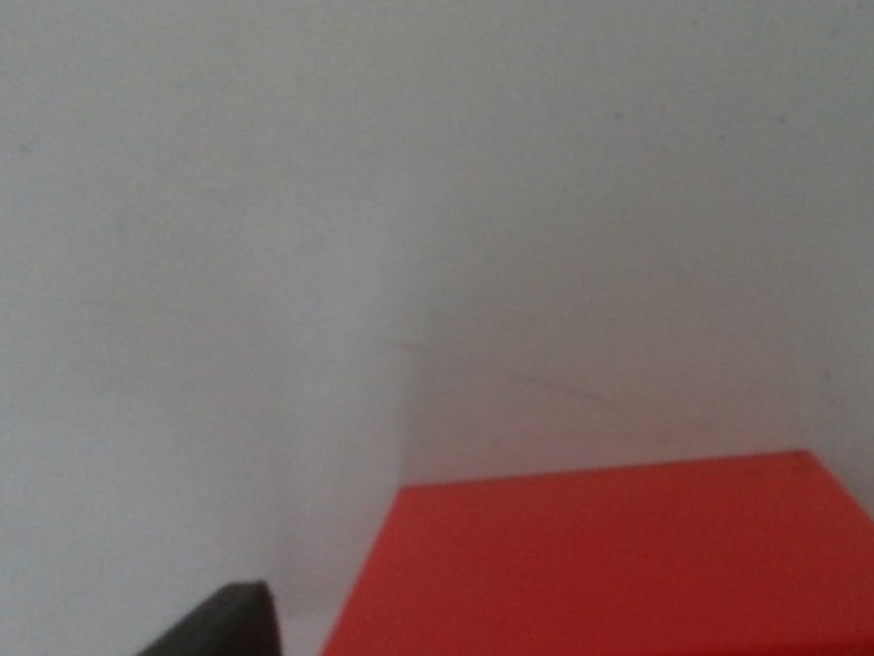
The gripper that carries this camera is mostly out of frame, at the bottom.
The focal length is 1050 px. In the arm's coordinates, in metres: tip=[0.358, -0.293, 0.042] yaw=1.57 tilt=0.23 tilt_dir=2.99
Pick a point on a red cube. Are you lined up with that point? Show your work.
Red cube: pixel (629, 629)
Going straight down, the gripper lands at: (617, 642)
Error right in the image ≈ -0.001 m
Error up in the image ≈ 0.013 m
Image right, in the arm's axes = (cos(yaw), sin(yaw)) = (cos(1.57), sin(1.57)) = (0.001, 1.000)
Image up, in the arm's axes = (-sin(yaw), cos(yaw)) = (-1.000, 0.001)
Move = error right · image right + error up · image up = -0.001 · (0.001, 1.000) + 0.013 · (-1.000, 0.001) = (-0.013, -0.001) m
New position = tip + move = (0.358, -0.293) + (-0.013, -0.001) = (0.345, -0.294) m
Length of the move = √((-0.013)² + (-0.001)²) = 0.013 m
Lined up (within 0.02 m)? 0.013 < 0.02, so yes
